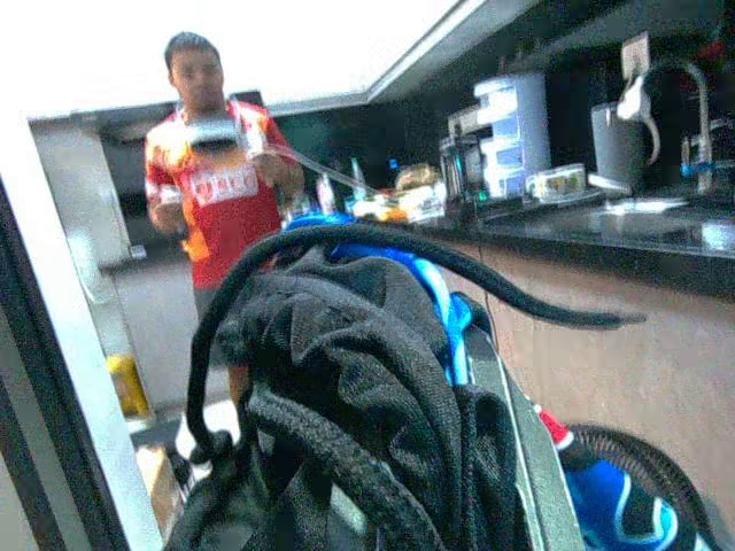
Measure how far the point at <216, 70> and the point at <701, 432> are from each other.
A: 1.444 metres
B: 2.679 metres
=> A: 1.444 metres
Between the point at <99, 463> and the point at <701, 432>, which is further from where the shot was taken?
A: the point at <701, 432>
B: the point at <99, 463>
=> B: the point at <99, 463>
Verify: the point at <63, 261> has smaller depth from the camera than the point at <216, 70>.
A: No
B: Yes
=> B: Yes
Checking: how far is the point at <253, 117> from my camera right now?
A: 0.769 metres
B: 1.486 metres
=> B: 1.486 metres
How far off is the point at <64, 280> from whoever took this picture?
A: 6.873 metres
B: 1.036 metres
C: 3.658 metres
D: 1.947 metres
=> B: 1.036 metres
